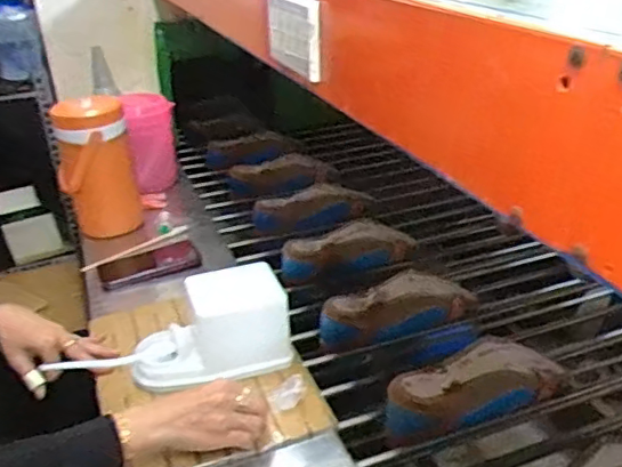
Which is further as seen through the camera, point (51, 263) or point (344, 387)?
point (51, 263)

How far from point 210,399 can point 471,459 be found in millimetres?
328

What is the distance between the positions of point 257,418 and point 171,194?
71.1 centimetres

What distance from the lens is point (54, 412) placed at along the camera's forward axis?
0.800 metres

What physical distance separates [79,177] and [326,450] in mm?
618

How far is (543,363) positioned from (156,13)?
1110mm

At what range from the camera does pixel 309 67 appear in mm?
577

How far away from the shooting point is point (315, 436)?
0.712 m

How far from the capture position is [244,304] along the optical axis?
776mm

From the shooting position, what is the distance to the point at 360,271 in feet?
3.601

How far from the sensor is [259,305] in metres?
0.775

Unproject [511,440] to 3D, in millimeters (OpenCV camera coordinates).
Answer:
(245, 252, 782)

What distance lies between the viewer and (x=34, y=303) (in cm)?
134.6

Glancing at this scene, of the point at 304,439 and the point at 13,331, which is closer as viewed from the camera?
the point at 304,439

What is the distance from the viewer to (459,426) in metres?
0.759

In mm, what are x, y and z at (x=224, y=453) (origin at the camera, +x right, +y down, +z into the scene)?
(-91, 231, 671)

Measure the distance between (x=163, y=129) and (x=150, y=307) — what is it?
16.76 inches

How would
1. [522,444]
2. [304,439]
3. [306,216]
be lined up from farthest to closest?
[306,216] > [522,444] > [304,439]

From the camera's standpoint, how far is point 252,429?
2.213ft

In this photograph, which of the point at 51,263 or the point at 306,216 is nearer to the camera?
the point at 306,216

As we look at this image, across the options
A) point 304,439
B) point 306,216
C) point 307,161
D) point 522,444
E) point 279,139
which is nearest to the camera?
point 304,439

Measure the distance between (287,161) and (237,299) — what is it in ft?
2.162

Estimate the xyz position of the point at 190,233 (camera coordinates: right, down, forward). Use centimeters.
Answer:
(-21.7, 0.0, 115.0)
